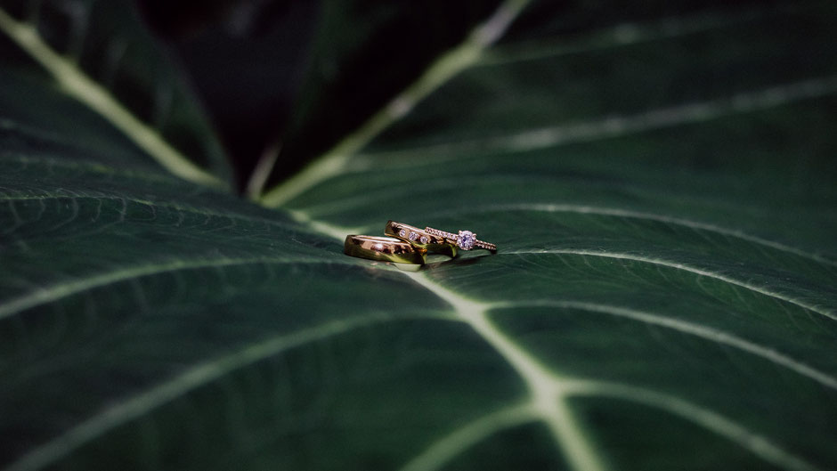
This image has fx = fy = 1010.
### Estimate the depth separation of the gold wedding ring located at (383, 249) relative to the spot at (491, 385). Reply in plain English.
Seen from the camera, the gold wedding ring located at (383, 249) lies further off than the spot at (491, 385) by about 0.075 m.

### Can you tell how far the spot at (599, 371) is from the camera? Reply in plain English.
Relative to the camera, the spot at (599, 371) sits at a depth of 0.184 m.

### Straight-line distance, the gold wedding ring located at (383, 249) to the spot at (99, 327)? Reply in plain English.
The straight-line distance between the gold wedding ring located at (383, 249) and the spot at (99, 327) is 0.083 m.

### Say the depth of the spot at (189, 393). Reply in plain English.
The depth of the spot at (189, 393) is 0.181 m.

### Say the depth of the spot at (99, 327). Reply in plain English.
The image puts the spot at (99, 327) at a depth of 0.194 m.

